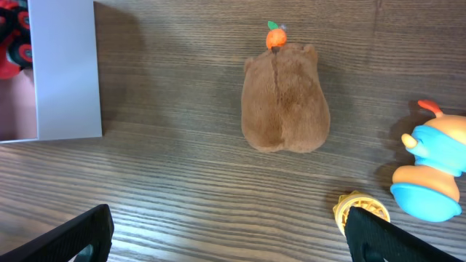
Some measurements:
shift to point the jaws at the plush	45 millimetres to the right, 2 millimetres up
depth to the plush	196 millimetres
